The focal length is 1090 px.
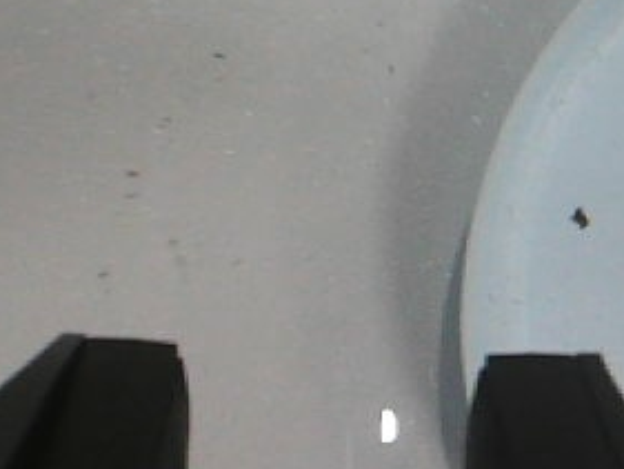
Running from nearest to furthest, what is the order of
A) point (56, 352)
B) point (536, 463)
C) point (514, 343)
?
point (536, 463) < point (56, 352) < point (514, 343)

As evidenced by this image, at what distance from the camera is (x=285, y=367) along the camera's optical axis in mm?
225

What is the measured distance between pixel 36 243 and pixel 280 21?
0.222 ft

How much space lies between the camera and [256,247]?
22.6cm

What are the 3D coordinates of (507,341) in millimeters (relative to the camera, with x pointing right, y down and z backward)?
(39, 21, -217)

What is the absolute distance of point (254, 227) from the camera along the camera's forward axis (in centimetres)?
22.6

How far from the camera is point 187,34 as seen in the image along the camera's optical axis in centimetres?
22.5

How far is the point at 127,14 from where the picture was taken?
22.5 centimetres

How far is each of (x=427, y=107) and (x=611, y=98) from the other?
0.04 metres

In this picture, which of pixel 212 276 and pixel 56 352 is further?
pixel 212 276

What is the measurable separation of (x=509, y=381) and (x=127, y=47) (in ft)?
0.46

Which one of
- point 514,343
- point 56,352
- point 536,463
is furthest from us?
point 514,343

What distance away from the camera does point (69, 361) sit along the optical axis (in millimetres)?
108

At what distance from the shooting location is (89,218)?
0.736 feet

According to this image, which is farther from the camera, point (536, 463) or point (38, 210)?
point (38, 210)

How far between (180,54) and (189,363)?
63mm

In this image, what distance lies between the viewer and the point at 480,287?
21.6 cm

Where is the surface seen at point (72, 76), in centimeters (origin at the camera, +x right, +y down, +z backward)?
(-4.9, -3.3, -22.5)

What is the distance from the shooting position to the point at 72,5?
0.23m

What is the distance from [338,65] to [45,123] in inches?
2.42

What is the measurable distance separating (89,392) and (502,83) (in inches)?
5.62

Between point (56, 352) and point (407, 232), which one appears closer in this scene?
point (56, 352)

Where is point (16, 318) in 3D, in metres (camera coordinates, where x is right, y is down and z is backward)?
(-0.060, 0.017, -0.224)
